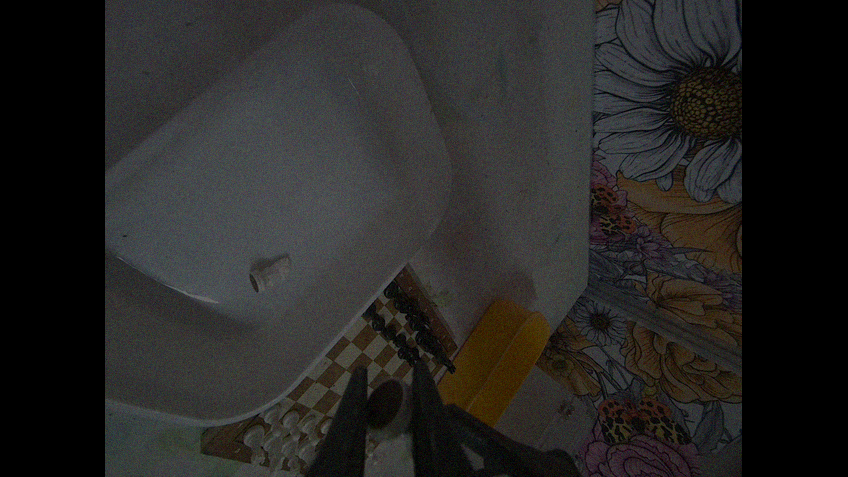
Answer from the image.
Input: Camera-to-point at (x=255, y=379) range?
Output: About 0.195 m
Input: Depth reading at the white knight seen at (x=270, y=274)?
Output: About 0.207 m
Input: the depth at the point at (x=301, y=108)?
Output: About 0.186 m
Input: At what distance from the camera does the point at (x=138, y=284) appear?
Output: About 0.158 m
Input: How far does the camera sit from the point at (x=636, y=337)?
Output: About 0.809 m
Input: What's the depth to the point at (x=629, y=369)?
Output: About 0.774 m
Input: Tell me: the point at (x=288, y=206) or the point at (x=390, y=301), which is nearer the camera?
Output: The point at (x=288, y=206)
